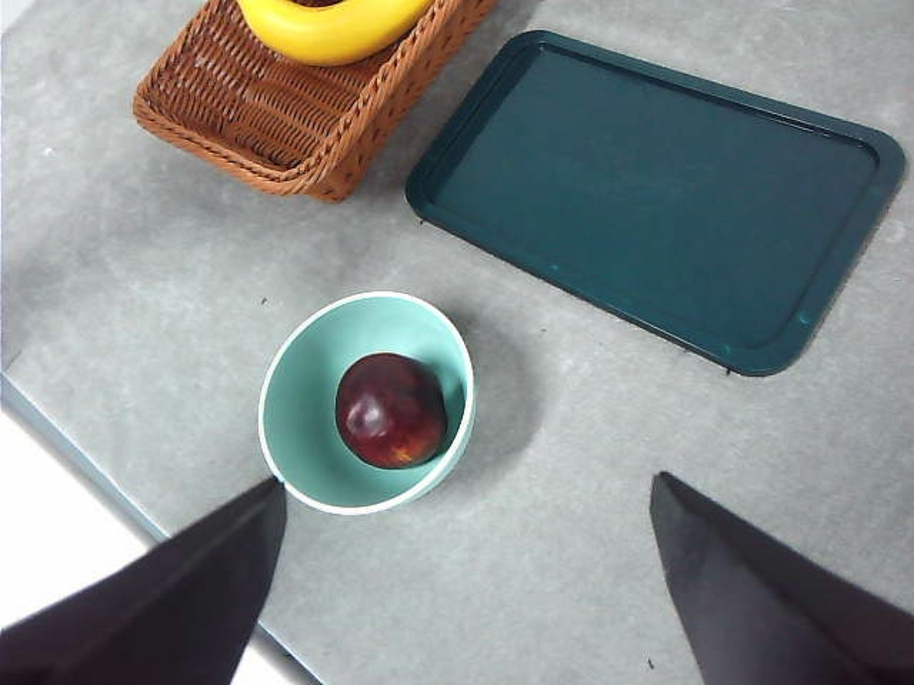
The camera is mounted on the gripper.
Is the gripper currently left of the dark teal tray at pixel (709, 210)? Return a boolean.
True
Which way in the image, up or down, should the robot move the plum to put it at the basket at pixel (290, 127)?
Up.
Hey, if I nudge the gripper 0.11 m forward, are the fingertips going to end up past the dark teal tray at pixel (709, 210)? Return a boolean.
False
